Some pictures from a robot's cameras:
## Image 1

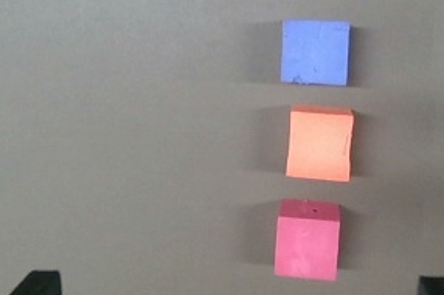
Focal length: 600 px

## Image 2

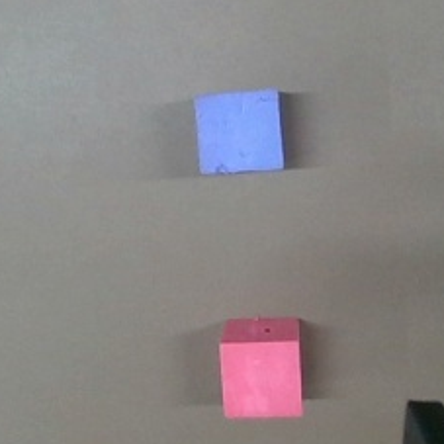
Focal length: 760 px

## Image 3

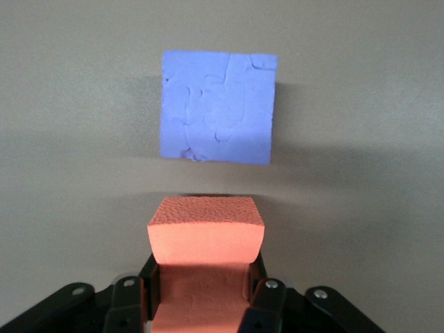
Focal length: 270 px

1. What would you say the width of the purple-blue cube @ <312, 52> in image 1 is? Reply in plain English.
The width across the purple-blue cube @ <312, 52> in image 1 works out to 6.3 centimetres.
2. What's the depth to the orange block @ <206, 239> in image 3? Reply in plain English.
The camera sees the orange block @ <206, 239> in image 3 at a depth of 14.0 centimetres.
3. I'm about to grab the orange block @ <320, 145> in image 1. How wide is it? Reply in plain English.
The orange block @ <320, 145> in image 1 has a width of 6.0 centimetres.
